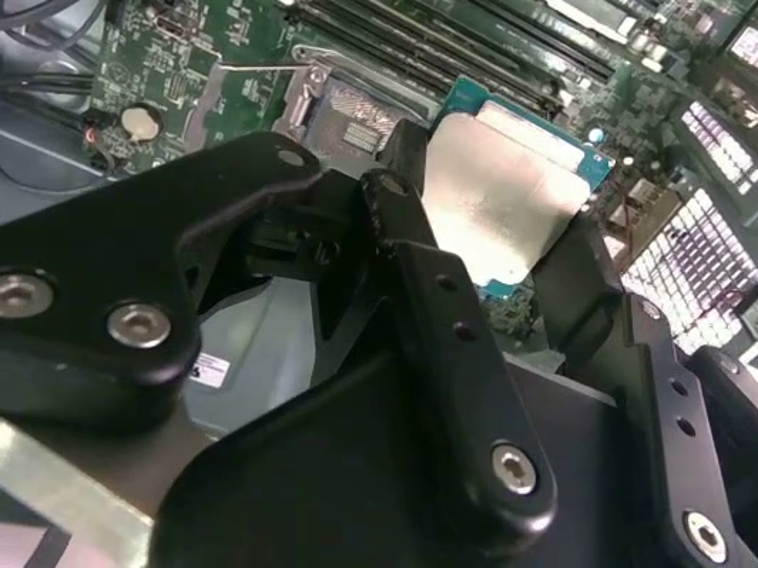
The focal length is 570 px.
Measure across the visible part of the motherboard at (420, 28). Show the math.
Physical size ≈ 32.5 cm
Edges: (106, 28), (737, 28)
Size in the image = 737 - 106 = 631 px
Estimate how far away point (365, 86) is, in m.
0.303
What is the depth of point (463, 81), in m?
0.131
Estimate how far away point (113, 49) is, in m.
0.297
